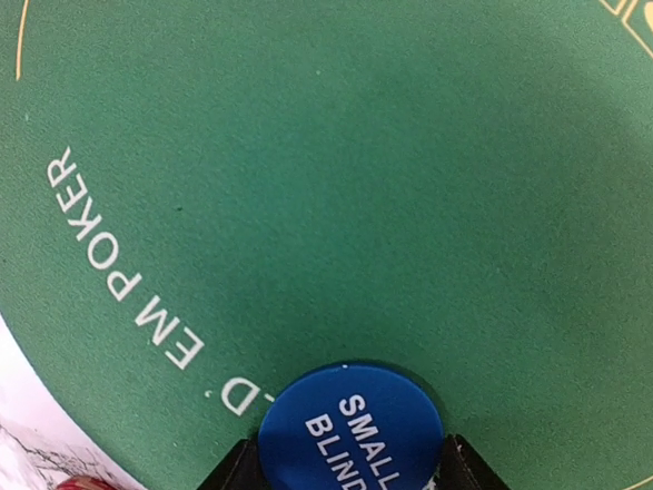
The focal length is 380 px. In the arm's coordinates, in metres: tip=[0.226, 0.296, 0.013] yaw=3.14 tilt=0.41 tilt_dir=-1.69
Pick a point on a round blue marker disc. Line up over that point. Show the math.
Round blue marker disc: pixel (353, 440)
Spot straight below the gripper: (351, 458)
Error right in the image ≈ 0.001 m
Error up in the image ≈ 0.008 m
Image right, in the arm's axes = (cos(yaw), sin(yaw)) = (cos(3.14), sin(3.14)) = (-1.000, 0.002)
Image up, in the arm's axes = (-sin(yaw), cos(yaw)) = (-0.002, -1.000)
Move = error right × image right + error up × image up = 0.001 × (-1.000, 0.002) + 0.008 × (-0.002, -1.000) = (-0.001, -0.008) m
Goal = tip + move = (0.226, 0.296) + (-0.001, -0.008) = (0.225, 0.288) m
Distance to move = √((-0.001)² + (-0.008)²) = 0.008 m
Lined up already (within 0.02 m)? 0.008 < 0.02, so yes
